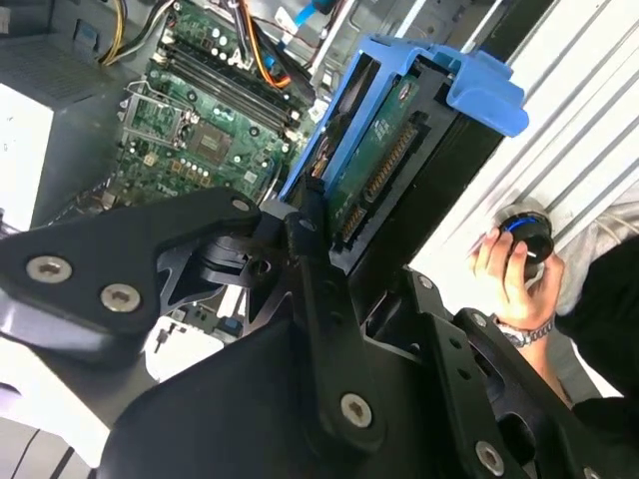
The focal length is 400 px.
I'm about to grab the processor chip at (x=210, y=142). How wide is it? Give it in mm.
That'd be about 43 mm.
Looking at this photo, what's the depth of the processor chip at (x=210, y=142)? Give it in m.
The camera is 0.448 m from the processor chip at (x=210, y=142).
